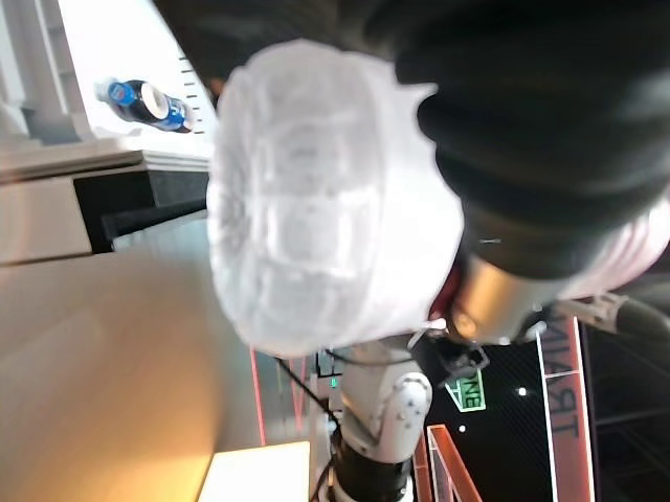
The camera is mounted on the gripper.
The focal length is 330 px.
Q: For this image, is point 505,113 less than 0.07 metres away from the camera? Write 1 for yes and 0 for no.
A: 1
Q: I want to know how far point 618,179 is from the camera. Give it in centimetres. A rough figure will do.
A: 5 centimetres
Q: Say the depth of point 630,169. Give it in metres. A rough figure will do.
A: 0.05 metres
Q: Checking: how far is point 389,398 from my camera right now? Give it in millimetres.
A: 240 millimetres
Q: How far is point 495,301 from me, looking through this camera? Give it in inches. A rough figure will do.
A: 4 inches
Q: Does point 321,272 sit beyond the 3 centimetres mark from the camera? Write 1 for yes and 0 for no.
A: 1
